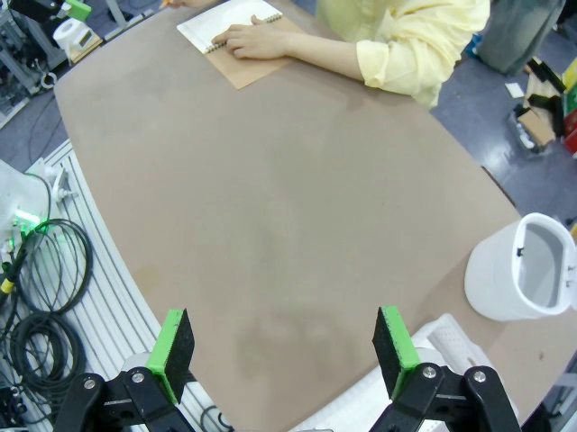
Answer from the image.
nearest to cam (the spot at pixel (537, 171)|the spot at pixel (238, 227)) = The spot at pixel (238, 227)
nearest to cam (the spot at pixel (336, 351)|the spot at pixel (126, 334)) = The spot at pixel (336, 351)
the spot at pixel (537, 171)–the spot at pixel (545, 389) distance = 1.62m
distance from camera to the spot at pixel (213, 279) = 0.47m
the spot at pixel (289, 328) camera depth = 0.45m
depth reading for the spot at pixel (545, 389) = 0.40m
